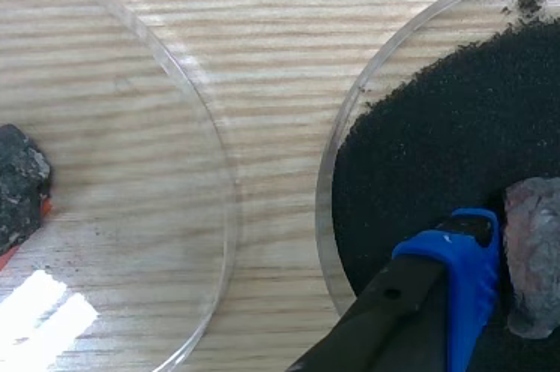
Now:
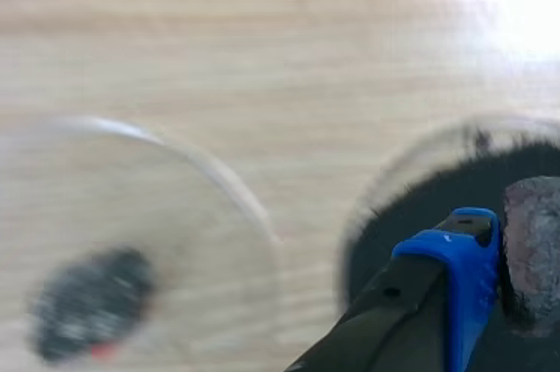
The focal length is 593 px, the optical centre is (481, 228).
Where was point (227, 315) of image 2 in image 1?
[163, 224]
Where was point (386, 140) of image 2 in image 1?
out of view
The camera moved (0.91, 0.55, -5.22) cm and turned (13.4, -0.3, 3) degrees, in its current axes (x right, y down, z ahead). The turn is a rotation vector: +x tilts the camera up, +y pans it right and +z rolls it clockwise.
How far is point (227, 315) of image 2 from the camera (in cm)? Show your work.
Same point in image 1: (163, 224)
Lens distortion: small
Without the rotation = (163, 224) rotated by (-13.4, 0.3, -3) degrees = (162, 382)
Parallax in y = 382 - 315 = 67 px
Pixels from centre = 382 - 228 = 154 px
Depth = (focal length × move down - pixels from centre × move ahead) / parallax = (593 × 0.55 - 154 × (-5.22)) / 67 = (326.15 - (-803.88)) / 67 = 1130.03 / 67 = 16.9 cm
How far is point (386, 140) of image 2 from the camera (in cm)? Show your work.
Same point in image 1: out of view, so can't triangulate
Estimated depth ≈ 17.4 cm
